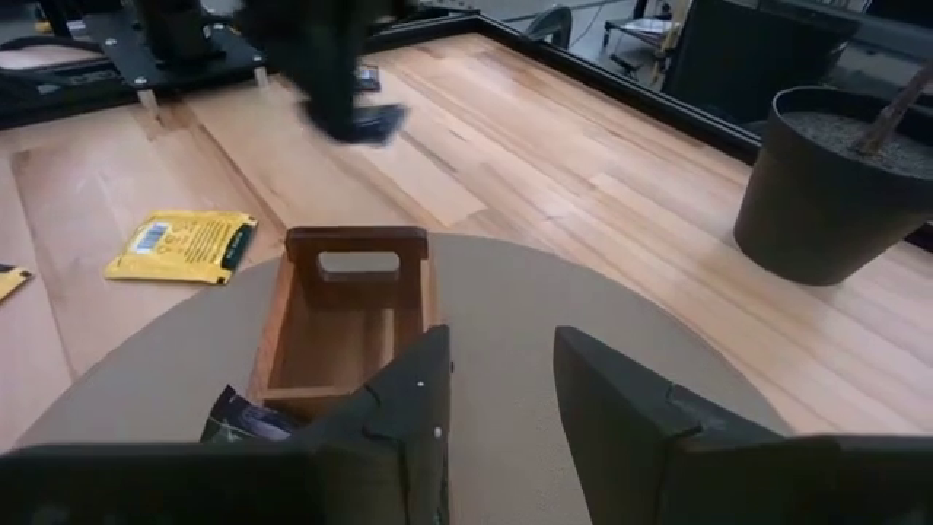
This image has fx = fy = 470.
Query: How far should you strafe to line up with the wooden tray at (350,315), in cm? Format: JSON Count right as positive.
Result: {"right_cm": -7.3}
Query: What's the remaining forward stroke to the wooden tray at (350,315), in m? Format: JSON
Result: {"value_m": 0.140}
